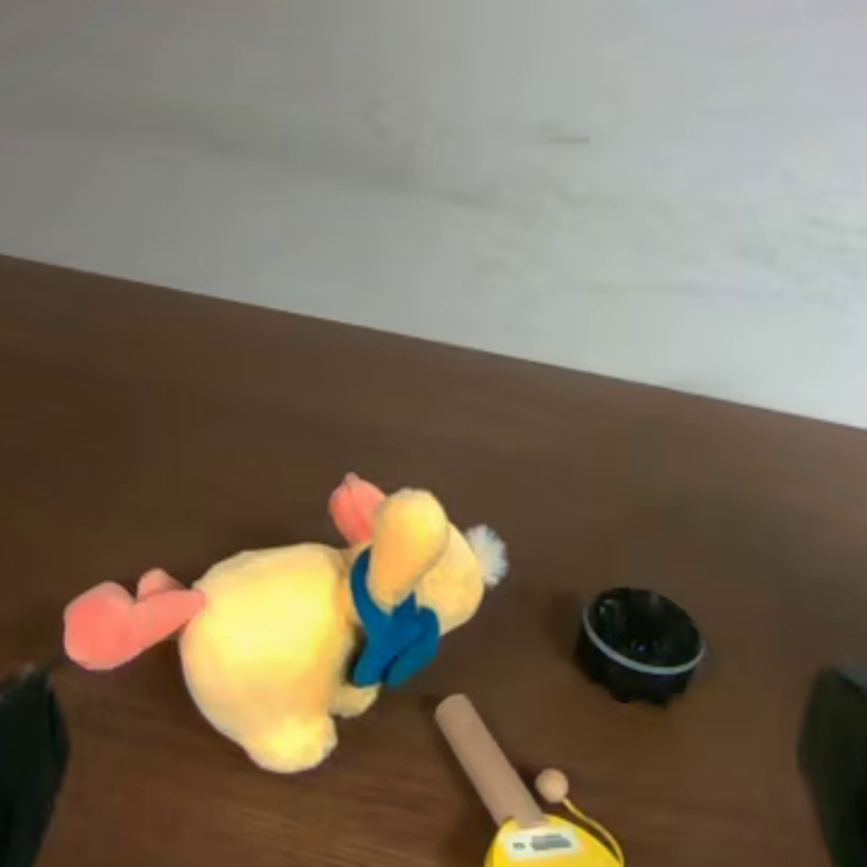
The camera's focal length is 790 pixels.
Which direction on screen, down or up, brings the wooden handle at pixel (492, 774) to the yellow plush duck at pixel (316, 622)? up
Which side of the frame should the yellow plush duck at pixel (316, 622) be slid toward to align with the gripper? right
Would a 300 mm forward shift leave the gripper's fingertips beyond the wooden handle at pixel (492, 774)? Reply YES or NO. YES
